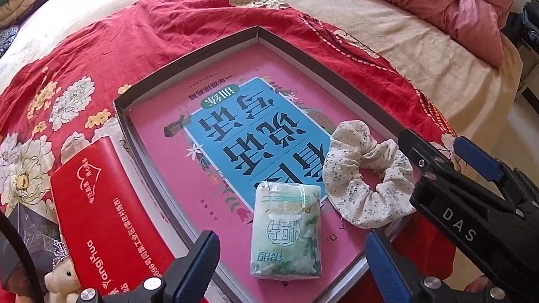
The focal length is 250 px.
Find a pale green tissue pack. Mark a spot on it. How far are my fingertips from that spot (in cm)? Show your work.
Where the fingertips would meet: at (294, 232), depth ~ 13.1 cm
Pale green tissue pack: at (287, 216), depth ~ 17.8 cm
Forward = object depth - fingertip depth = 17.8 - 13.1 = 4.7 cm
Right of the fingertips ~ -0.5 cm
Down from the fingertips ~ 0.0 cm
Total distance = sqrt(forward**2 + right**2 + down**2) = sqrt(4.7**2 + (-0.5)**2 + 0.0**2) = 4.7 cm
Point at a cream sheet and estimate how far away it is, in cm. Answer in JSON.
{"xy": [475, 94], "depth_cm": 33.6}
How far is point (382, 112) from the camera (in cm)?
24.6
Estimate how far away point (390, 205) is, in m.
0.18
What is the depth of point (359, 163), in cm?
22.3
